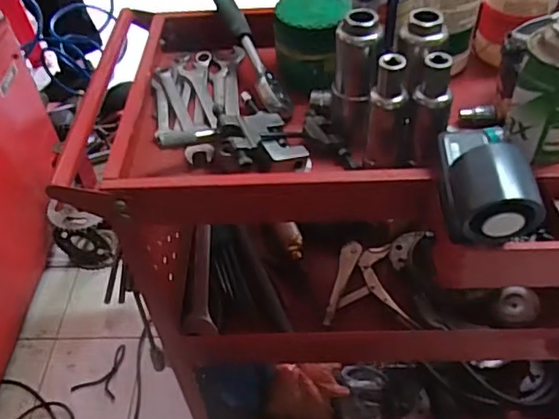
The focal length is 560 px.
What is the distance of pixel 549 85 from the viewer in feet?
1.575

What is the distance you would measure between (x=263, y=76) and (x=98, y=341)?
84.7cm

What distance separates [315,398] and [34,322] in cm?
72.6

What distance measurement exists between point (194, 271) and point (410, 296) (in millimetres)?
328

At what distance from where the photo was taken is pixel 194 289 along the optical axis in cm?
84.6

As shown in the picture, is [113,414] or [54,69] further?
[54,69]

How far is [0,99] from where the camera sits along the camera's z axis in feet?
4.228

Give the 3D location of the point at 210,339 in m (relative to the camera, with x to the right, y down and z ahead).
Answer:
(-0.099, 0.188, 0.810)

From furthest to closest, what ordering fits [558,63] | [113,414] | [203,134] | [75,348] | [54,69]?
1. [54,69]
2. [75,348]
3. [113,414]
4. [203,134]
5. [558,63]

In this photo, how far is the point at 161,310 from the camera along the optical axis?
0.709 metres

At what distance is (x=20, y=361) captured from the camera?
4.070ft

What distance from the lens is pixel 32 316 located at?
131.8 centimetres

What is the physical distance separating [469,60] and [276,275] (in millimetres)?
416

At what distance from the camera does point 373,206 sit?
926 millimetres

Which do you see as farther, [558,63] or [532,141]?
[532,141]

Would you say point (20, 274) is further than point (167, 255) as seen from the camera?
Yes

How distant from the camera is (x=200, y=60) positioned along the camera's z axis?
2.568 ft

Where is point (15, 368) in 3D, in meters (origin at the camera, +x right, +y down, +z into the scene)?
(-0.579, 0.350, 1.228)

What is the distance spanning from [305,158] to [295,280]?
30.4cm

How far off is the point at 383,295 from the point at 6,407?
0.834 metres

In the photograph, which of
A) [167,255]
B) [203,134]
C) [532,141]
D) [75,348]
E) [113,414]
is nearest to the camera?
[532,141]

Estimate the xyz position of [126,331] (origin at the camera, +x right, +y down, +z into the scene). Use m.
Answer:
(-0.351, 0.280, 1.289)

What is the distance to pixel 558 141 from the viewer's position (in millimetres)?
511
